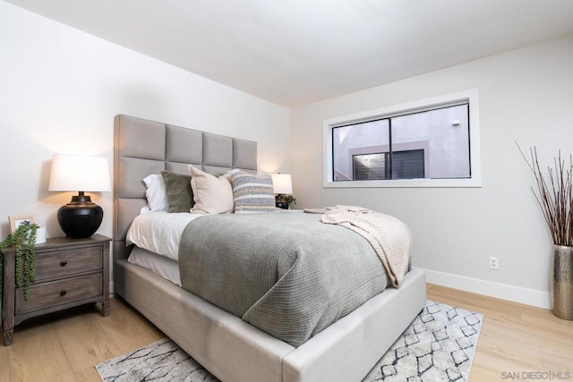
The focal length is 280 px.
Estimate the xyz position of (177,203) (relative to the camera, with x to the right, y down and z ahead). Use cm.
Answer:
(-96, 11, 244)

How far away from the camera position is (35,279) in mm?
1798

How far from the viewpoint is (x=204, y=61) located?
2848mm

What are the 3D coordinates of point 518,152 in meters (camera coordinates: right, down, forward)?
(2.12, -0.35, 2.51)

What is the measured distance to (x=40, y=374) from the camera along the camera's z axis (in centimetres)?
144

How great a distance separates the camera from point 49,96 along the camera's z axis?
2.19 m

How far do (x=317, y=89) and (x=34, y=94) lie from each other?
282cm

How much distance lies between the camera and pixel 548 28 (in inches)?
87.0

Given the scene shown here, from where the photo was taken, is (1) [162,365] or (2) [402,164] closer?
(1) [162,365]

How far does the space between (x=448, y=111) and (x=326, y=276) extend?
9.36ft

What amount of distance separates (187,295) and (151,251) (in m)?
0.69

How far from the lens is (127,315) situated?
214 centimetres

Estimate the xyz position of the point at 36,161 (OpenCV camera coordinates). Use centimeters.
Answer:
(-193, -23, 212)

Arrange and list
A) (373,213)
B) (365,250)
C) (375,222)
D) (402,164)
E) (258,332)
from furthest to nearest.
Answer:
(402,164)
(373,213)
(375,222)
(365,250)
(258,332)

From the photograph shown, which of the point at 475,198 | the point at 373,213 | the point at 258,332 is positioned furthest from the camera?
the point at 475,198

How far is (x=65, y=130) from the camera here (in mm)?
2268

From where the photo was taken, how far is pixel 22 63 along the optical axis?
6.80ft

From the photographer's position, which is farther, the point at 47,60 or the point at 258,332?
the point at 47,60

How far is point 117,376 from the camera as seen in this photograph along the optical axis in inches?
55.9

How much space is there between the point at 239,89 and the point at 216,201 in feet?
6.10

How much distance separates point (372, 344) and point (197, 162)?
8.02 feet

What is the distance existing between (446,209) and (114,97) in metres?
3.45
